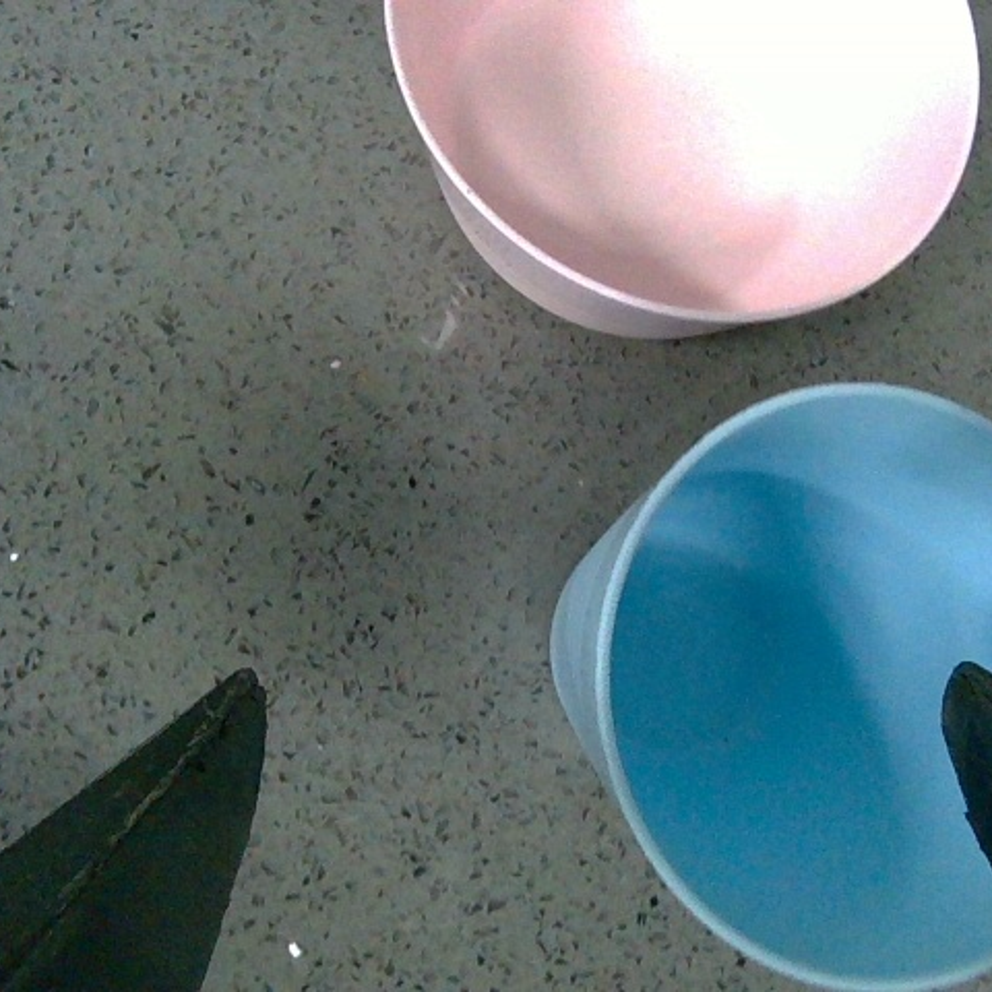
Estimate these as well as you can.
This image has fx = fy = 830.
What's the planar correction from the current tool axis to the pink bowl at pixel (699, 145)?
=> It's 3.1 centimetres right and 4.6 centimetres up.
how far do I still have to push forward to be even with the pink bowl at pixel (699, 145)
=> 13.9 centimetres.
